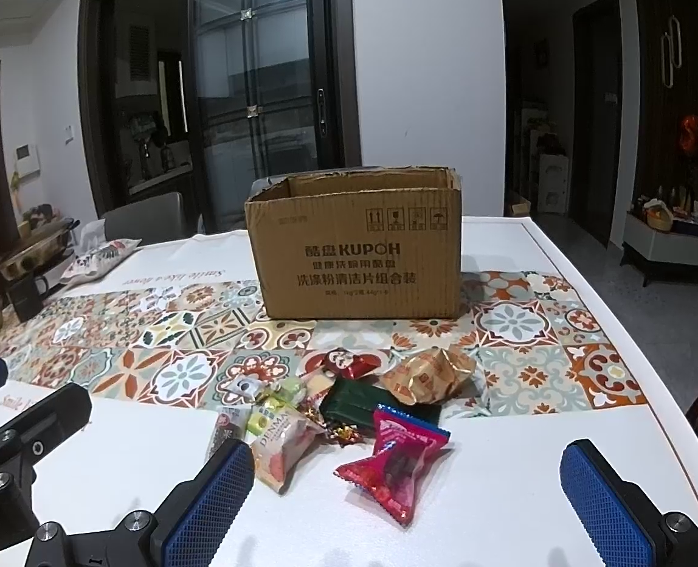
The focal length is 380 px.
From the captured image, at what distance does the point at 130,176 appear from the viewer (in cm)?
263.8

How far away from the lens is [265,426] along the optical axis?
0.297 m

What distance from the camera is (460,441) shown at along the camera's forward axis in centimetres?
26.1

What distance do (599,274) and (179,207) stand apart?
237.0 cm

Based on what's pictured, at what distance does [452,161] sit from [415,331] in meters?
1.250

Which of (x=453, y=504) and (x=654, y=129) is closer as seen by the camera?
(x=453, y=504)

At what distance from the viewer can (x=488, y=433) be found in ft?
0.864

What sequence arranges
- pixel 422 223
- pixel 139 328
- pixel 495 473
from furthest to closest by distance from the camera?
pixel 139 328, pixel 422 223, pixel 495 473

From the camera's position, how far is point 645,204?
178.2 cm

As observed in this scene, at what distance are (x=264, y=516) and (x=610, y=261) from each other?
2.805 meters

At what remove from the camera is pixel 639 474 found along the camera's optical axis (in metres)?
0.190

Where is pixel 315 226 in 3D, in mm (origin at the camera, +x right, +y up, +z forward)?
(-37, 61, 398)

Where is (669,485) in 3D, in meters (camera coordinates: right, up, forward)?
(0.234, -0.145, 0.171)

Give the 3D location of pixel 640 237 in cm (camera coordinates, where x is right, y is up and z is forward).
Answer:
(182.3, 36.0, 185.1)

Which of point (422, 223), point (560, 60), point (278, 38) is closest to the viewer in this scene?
point (422, 223)

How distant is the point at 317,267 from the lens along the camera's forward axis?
0.421 meters

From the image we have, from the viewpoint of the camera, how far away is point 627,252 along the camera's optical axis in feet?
6.900

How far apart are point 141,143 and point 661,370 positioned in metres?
3.892

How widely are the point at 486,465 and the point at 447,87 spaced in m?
1.468

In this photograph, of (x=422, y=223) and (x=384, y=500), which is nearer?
(x=384, y=500)

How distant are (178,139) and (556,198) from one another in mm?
3851

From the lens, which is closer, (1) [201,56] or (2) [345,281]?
(2) [345,281]

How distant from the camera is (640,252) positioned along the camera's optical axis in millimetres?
1861
